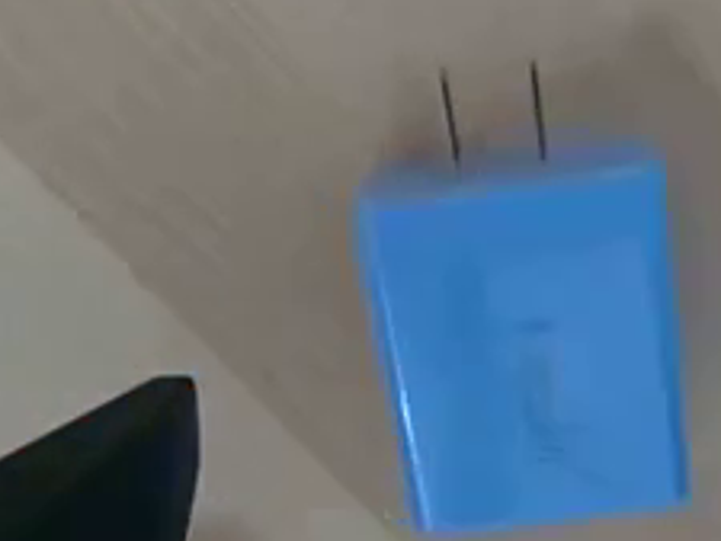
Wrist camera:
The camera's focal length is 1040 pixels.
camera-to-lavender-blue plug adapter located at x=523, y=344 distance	151 millimetres
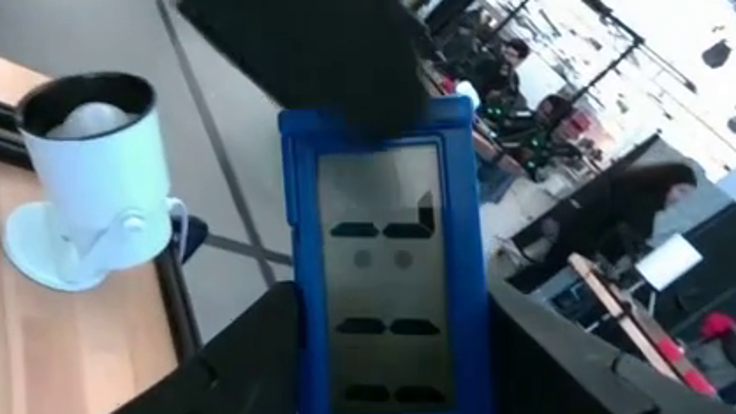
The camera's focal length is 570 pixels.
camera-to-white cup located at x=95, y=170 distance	437 millimetres
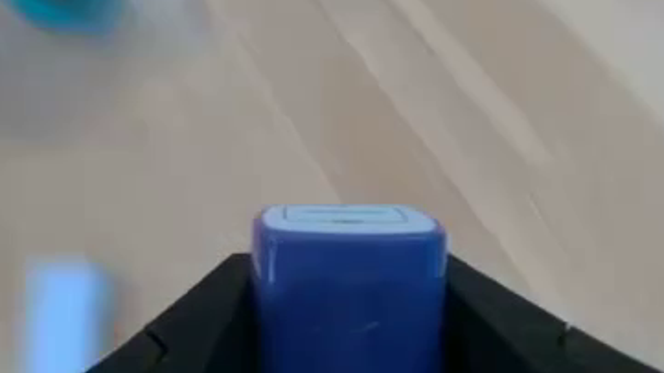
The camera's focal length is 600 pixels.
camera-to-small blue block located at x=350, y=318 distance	84 millimetres
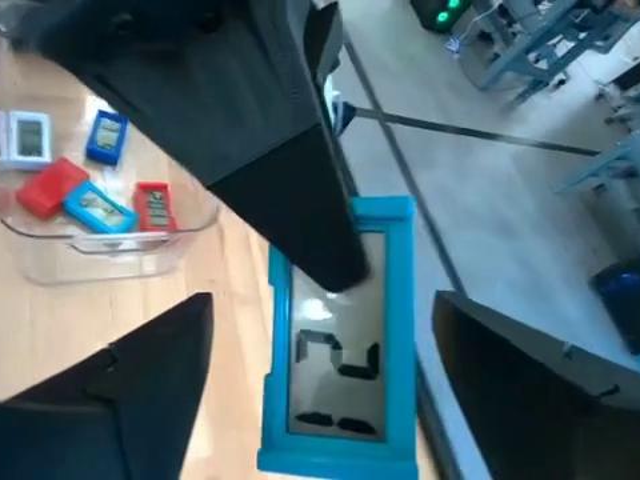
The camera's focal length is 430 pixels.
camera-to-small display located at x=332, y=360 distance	102 millimetres
